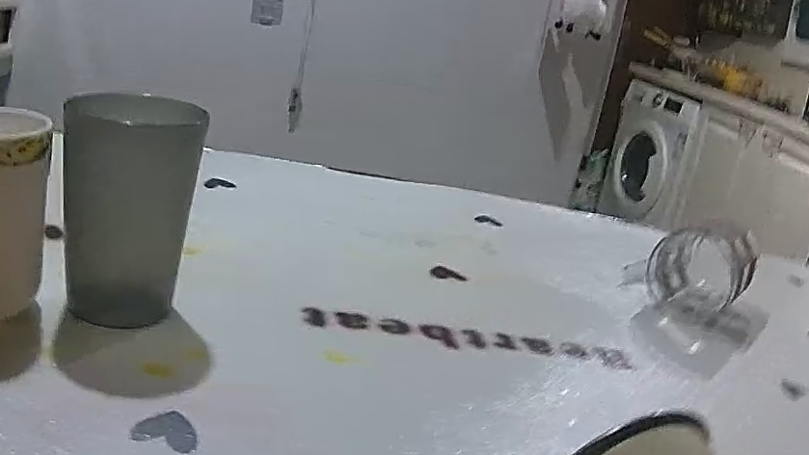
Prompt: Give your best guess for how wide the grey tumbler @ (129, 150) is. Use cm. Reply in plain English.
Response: A gripper closing on the grey tumbler @ (129, 150) needs an opening of about 6.2 cm.

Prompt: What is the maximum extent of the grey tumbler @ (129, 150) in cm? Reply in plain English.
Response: The length of the grey tumbler @ (129, 150) is about 12.5 cm.

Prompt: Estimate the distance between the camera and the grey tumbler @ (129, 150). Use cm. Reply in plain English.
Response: In this image, the depth of the grey tumbler @ (129, 150) is roughly 32.0 cm.

